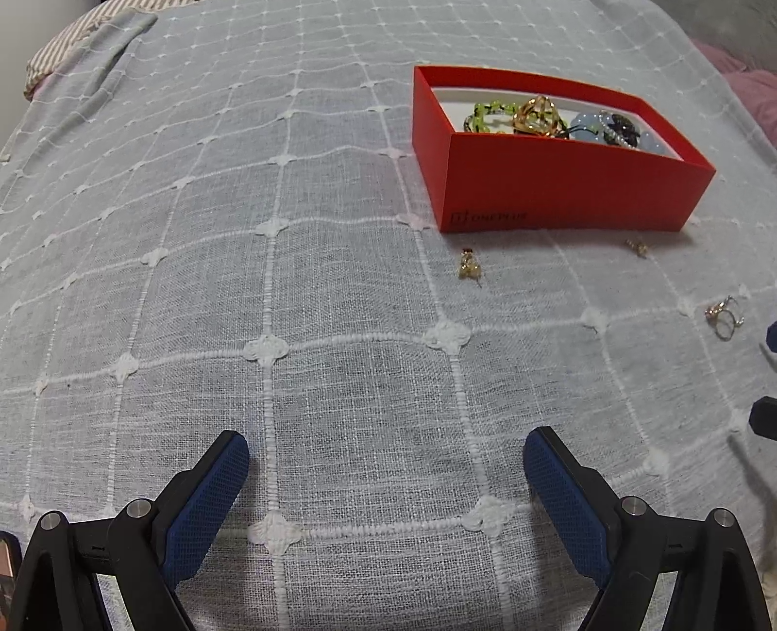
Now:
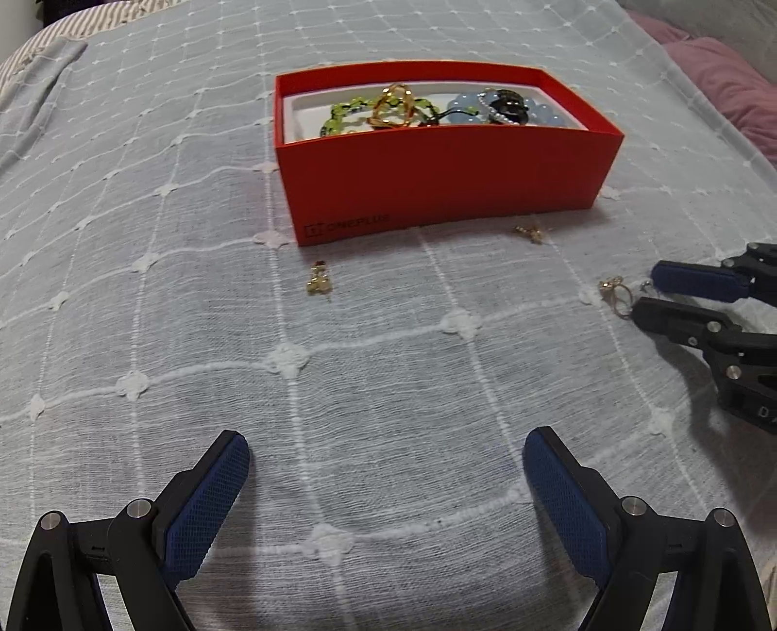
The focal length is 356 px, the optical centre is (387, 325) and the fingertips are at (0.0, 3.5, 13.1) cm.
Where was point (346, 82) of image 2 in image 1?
[478, 84]
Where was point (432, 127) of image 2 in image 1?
[570, 141]
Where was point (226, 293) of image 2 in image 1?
[377, 266]
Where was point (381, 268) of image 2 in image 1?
[523, 262]
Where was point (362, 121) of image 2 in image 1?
[499, 123]
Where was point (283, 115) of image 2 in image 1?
[438, 104]
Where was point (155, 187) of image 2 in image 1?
[268, 156]
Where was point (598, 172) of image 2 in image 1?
[689, 200]
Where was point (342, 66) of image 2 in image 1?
[480, 69]
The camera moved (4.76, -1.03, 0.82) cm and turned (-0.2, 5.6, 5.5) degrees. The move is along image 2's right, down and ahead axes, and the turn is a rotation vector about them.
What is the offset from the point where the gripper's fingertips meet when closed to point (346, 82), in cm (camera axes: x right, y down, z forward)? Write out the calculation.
Same point in image 1: (478, 84)
Lens distortion: too large to triangulate
Depth by eye ≈ 17.2 cm
Right of the camera ≈ -2.5 cm
Down from the camera ≈ -14.2 cm
Offset = (right, down, depth) − fingertips = (-2.5, -14.2, 17.2) − (0.0, 3.5, 13.1) = (-2.5, -17.7, 4.1) cm
If I closed now, would that point be between the fingertips? no
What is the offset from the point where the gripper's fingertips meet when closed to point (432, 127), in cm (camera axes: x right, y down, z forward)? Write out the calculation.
Same point in image 1: (570, 141)
Lens distortion: too large to triangulate
Depth by eye ≈ 12.5 cm
Right of the camera ≈ 1.8 cm
Down from the camera ≈ -7.9 cm
Offset = (right, down, depth) − fingertips = (1.8, -7.9, 12.5) − (0.0, 3.5, 13.1) = (1.8, -11.4, -0.6) cm
If I closed now, would that point be between the fingertips? no
